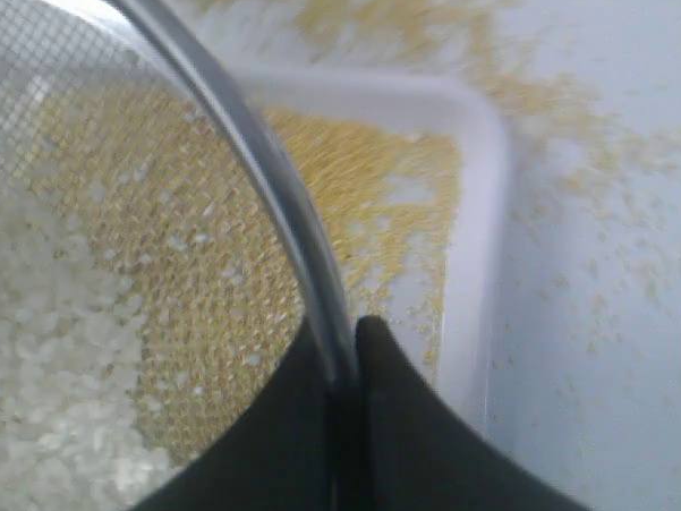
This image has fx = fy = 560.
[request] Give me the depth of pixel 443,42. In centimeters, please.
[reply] 20.9 centimeters.
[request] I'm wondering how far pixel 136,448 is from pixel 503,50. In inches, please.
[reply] 7.1 inches.
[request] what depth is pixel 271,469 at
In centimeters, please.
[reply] 7.2 centimeters.
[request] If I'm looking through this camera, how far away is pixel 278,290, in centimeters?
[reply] 13.0 centimeters.
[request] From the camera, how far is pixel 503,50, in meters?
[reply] 0.208 meters.
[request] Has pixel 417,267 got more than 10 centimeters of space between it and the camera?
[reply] Yep.
